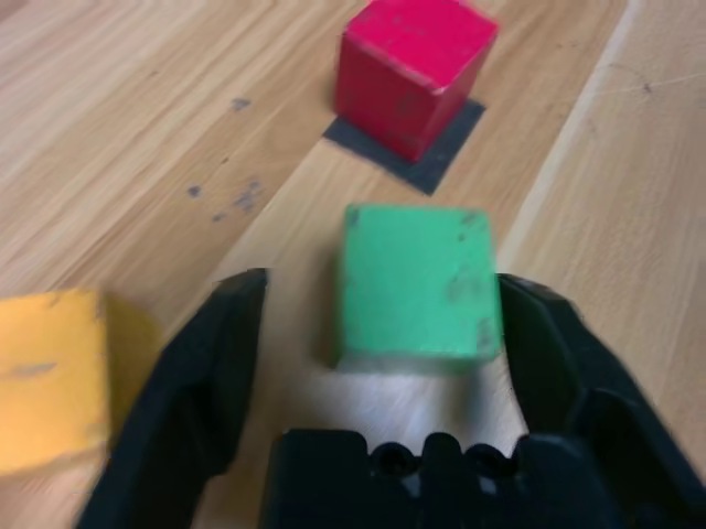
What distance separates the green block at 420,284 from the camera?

about 10.7 cm

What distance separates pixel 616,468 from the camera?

about 7.6 cm

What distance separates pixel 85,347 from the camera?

about 9.5 cm

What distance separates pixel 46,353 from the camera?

about 9.3 cm

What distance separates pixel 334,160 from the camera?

about 16.3 cm

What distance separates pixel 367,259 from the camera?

about 10.8 cm

